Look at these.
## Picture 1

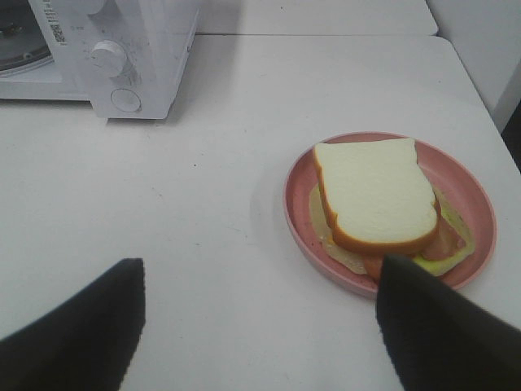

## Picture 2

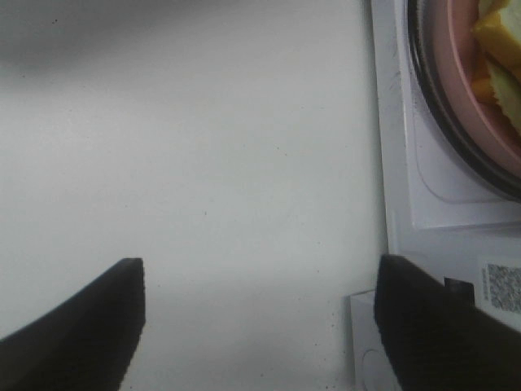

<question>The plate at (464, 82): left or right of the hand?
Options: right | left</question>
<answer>right</answer>
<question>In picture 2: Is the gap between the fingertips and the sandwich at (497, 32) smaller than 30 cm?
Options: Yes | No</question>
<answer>Yes</answer>
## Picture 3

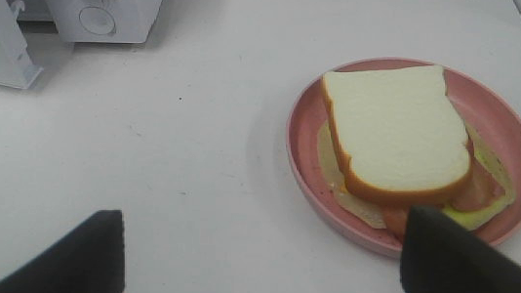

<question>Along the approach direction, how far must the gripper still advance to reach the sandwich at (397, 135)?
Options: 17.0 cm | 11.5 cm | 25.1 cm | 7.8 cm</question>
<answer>25.1 cm</answer>
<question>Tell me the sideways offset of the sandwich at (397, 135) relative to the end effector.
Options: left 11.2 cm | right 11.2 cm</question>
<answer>right 11.2 cm</answer>
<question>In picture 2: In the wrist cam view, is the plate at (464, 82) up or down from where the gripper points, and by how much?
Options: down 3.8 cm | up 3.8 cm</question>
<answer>up 3.8 cm</answer>
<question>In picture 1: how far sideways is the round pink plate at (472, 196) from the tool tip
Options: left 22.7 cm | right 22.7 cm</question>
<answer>right 22.7 cm</answer>
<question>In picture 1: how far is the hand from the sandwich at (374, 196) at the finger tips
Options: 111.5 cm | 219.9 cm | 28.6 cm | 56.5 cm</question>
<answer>28.6 cm</answer>
